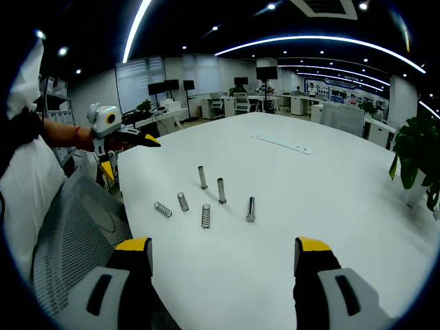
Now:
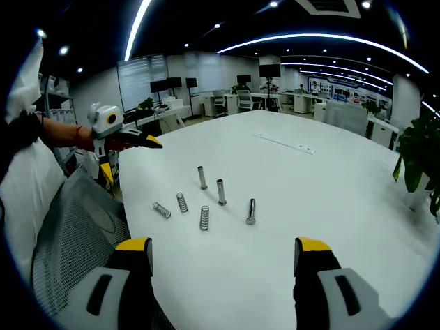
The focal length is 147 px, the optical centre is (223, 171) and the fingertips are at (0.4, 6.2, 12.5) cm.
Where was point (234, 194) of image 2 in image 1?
[234, 193]
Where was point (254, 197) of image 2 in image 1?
[253, 195]
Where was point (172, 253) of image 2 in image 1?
[174, 251]
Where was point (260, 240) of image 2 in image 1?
[260, 238]
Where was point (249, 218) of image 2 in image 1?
[249, 215]
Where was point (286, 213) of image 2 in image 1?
[285, 211]
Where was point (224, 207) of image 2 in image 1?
[225, 206]
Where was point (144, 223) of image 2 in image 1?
[145, 222]
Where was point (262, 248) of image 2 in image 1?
[262, 245]
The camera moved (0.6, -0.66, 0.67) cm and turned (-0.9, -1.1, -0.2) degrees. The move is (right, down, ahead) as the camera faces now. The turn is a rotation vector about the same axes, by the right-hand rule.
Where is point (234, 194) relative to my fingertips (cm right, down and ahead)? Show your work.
In image 1: (234, 193)
Lens distortion: small
With the camera's turn undone = (234, 193) rotated by (0.9, 1.1, 0.2) degrees = (237, 191)
Shift in x = 237 - 234 = 3 px, too small to triangulate
Depth by eye ≈ 32.9 cm
Right of the camera = (x - centre x) × depth / focal length = (234 - 223) × 32.9 / 147 = 2.5 cm
Down from the camera = (y - centre y) × depth / focal length = (194 - 171) × 32.9 / 147 = 5.1 cm
From the fingertips = (right, down, depth) - fingertips = (2.5, 5.1, 32.9) - (0.4, 6.2, 12.5) = (2.1, -1.1, 20.4) cm
Between the fingers? no
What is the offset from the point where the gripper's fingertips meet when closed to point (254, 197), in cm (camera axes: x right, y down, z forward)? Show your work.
In image 1: (253, 195)
Lens distortion: small
With the camera's turn undone = (253, 195) rotated by (0.9, 1.1, 0.2) degrees = (256, 193)
Shift in y = 193 - 197 = -4 px, too small to triangulate
Depth by eye ≈ 31.3 cm
Right of the camera = (x - centre x) × depth / focal length = (254 - 223) × 31.3 / 147 = 6.6 cm
Down from the camera = (y - centre y) × depth / focal length = (197 - 171) × 31.3 / 147 = 5.5 cm
From the fingertips = (right, down, depth) - fingertips = (6.6, 5.5, 31.3) - (0.4, 6.2, 12.5) = (6.2, -0.7, 18.8) cm
Between the fingers? no
